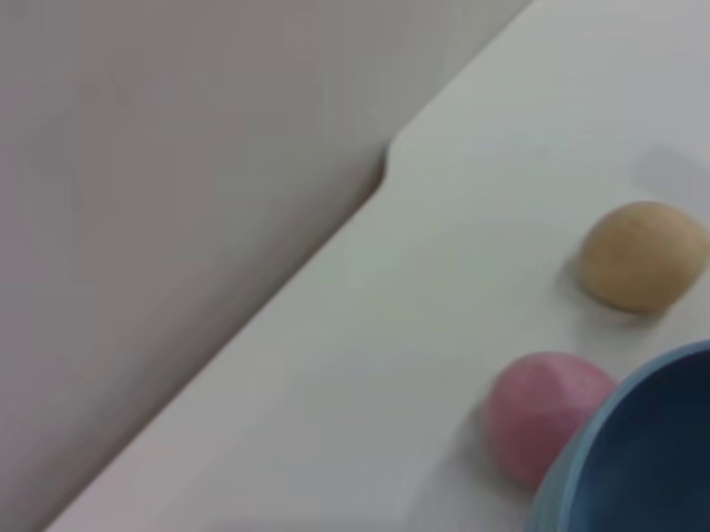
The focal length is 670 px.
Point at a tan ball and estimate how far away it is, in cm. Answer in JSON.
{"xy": [647, 252], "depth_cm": 34.7}
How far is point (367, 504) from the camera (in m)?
0.318
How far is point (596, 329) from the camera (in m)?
0.367
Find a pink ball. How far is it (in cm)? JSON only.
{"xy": [546, 396], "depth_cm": 29.8}
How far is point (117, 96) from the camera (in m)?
0.290
